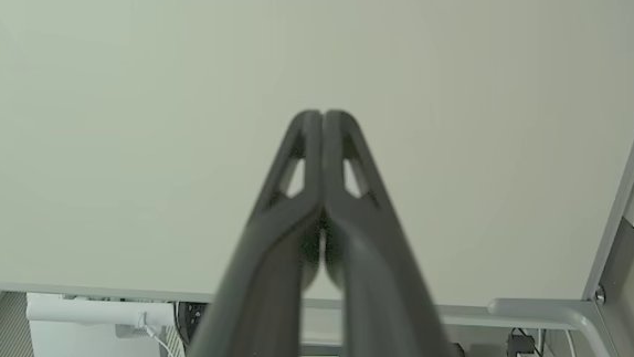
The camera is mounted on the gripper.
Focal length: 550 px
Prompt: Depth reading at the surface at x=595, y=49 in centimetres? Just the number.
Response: 71.9

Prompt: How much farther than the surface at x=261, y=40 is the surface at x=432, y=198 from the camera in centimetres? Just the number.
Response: 15.6

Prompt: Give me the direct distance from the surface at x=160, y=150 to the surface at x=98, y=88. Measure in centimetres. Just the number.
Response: 13.3

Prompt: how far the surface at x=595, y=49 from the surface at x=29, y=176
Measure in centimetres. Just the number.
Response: 89.3

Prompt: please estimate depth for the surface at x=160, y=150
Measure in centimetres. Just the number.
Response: 85.7

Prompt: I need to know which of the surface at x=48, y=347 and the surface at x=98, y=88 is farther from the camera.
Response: surface at x=48, y=347

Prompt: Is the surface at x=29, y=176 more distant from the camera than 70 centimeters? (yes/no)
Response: yes

